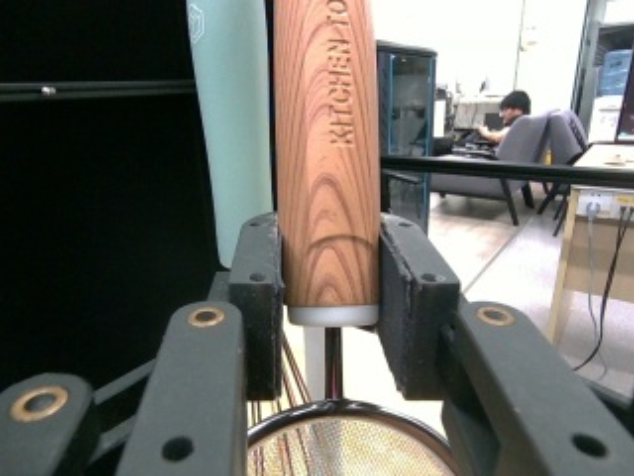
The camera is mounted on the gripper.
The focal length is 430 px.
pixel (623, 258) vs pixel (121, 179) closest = Pixel (121, 179)
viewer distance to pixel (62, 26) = 0.98 meters
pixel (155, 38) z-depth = 1.17 meters
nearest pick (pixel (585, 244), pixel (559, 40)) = Pixel (585, 244)
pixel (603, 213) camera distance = 1.35 meters
